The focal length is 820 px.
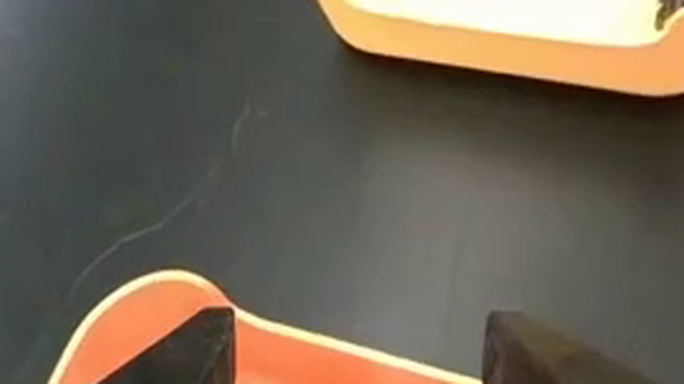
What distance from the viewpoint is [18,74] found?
33.2 cm

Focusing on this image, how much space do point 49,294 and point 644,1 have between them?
8.73 inches

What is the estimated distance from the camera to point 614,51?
0.235m

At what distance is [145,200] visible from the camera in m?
0.285

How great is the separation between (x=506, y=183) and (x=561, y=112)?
0.032 m

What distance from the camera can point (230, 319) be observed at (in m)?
0.101

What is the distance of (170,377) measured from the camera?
0.265 ft

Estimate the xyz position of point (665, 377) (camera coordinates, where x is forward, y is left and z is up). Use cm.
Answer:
(22.1, -8.5, -4.9)

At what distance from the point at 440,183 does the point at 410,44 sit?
4.5cm

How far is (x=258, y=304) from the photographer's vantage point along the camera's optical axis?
0.835 ft

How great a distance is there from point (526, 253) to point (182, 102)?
13.9 cm

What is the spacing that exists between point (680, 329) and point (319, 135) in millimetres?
128

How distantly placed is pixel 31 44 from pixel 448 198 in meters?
0.193

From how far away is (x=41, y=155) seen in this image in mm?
307

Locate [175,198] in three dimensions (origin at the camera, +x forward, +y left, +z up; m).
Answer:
(0.282, 0.058, -0.002)

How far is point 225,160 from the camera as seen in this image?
0.286 meters

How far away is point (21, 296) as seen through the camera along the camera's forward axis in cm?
27.6

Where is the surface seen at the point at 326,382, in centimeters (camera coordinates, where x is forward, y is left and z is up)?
(21.3, 0.4, -5.0)
